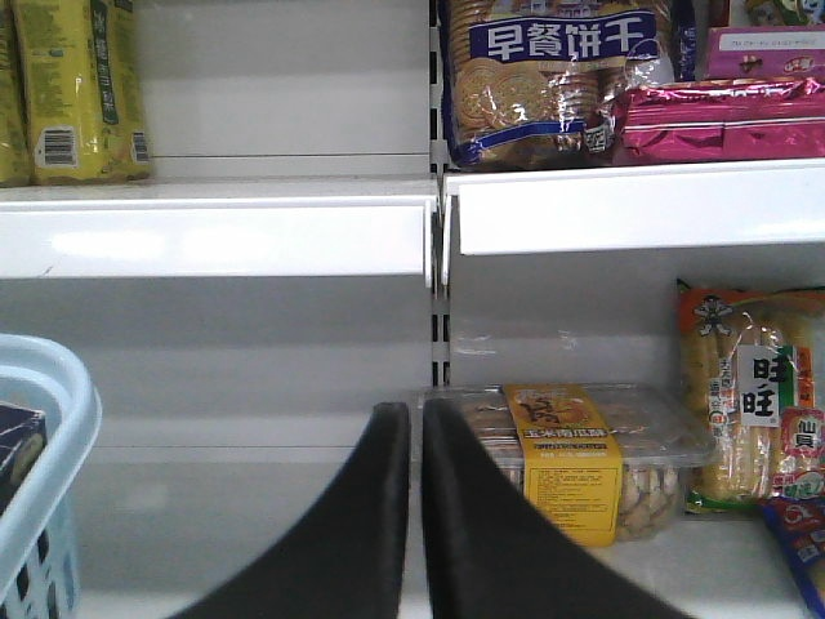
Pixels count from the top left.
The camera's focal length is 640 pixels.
**Towing the blue biscuit packet @ (21, 424) and the yellow label @ (569, 445) away from the lens together, is the yellow label @ (569, 445) the trailing one?**
No.

**If the yellow label @ (569, 445)'s image x-coordinate (increasing rightward) were mistakenly reported using the blue biscuit packet @ (21, 424)'s, would the value be too small or too large?**
Too small.

**Suppose the blue biscuit packet @ (21, 424) and the yellow label @ (569, 445) switched positions. On which side of the yellow label @ (569, 445) would the blue biscuit packet @ (21, 424) then be, right or left?**
Right.

**If the camera had to face away from the basket @ (44, 377), which way would it rotate, right or left?**
Right.

